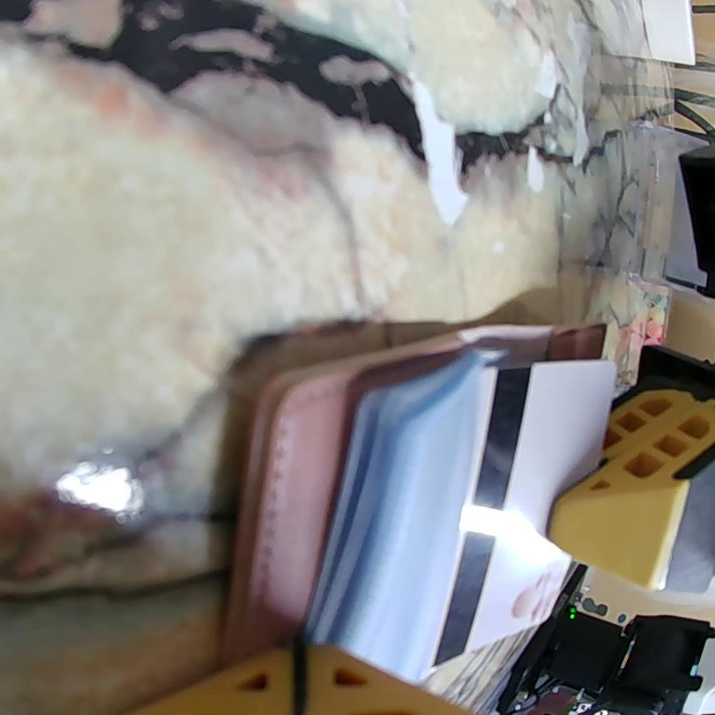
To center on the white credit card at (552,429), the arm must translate right.
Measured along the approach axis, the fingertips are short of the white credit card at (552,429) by 4.9cm.
